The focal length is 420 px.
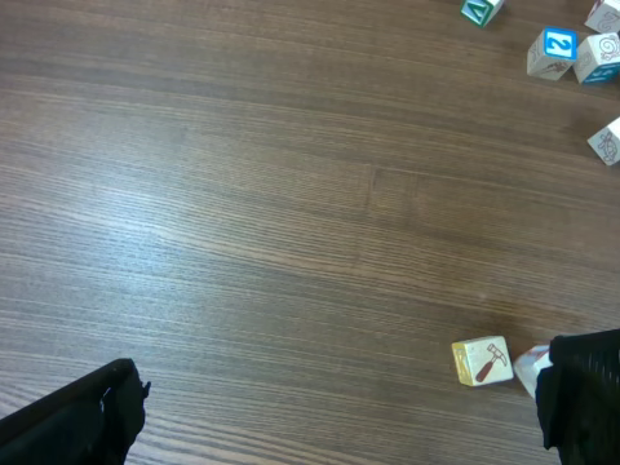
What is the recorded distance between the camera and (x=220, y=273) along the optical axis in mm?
333

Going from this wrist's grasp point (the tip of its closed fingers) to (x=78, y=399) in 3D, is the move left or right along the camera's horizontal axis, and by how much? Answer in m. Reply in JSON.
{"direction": "left", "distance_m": 0.049}

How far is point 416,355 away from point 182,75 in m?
0.308

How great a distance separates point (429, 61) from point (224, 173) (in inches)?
8.41

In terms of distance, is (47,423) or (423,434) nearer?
(47,423)

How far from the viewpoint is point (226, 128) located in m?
0.365

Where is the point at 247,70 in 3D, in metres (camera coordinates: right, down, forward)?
(-0.055, -0.145, 0.379)

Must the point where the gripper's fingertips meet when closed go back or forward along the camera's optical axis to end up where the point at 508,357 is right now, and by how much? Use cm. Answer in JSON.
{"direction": "forward", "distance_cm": 18.9}

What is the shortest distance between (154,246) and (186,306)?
55 mm

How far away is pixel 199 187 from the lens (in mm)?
351

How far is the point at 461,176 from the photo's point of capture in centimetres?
35.0

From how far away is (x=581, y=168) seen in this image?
350 mm

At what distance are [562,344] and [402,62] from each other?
27.2 cm

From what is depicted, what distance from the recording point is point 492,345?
285mm

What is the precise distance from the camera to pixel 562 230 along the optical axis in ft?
1.101

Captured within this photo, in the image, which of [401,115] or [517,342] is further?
[401,115]

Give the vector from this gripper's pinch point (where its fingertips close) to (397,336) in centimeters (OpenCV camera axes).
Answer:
(6.0, 4.6, 22.2)

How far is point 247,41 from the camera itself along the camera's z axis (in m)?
0.387

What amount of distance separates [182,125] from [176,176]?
0.046 metres

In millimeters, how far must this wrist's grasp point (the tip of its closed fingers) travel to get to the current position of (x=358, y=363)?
229

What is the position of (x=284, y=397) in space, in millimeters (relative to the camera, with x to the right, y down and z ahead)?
(-18, 120, 309)

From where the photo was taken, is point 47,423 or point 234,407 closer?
point 47,423

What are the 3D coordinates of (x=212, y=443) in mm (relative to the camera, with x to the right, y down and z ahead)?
(-68, 150, 302)

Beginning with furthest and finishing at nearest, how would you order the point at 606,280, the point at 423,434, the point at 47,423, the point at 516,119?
the point at 516,119 > the point at 606,280 > the point at 423,434 > the point at 47,423

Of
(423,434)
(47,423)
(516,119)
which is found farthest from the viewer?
(516,119)

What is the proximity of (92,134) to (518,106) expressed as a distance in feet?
1.222

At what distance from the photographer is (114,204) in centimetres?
34.9
